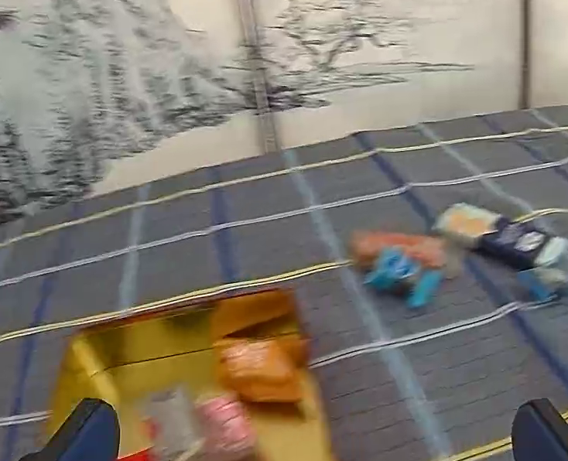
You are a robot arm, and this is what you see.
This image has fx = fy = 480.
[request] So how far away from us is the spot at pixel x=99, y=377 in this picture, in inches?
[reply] 13.9 in
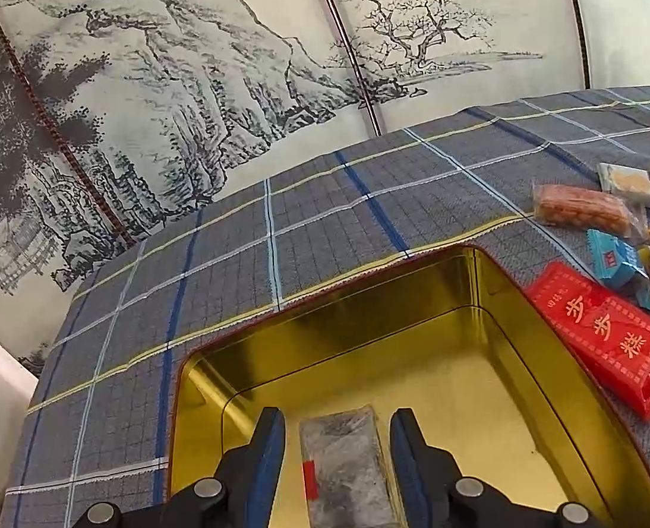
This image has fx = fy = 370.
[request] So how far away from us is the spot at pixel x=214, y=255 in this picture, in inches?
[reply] 15.3 in
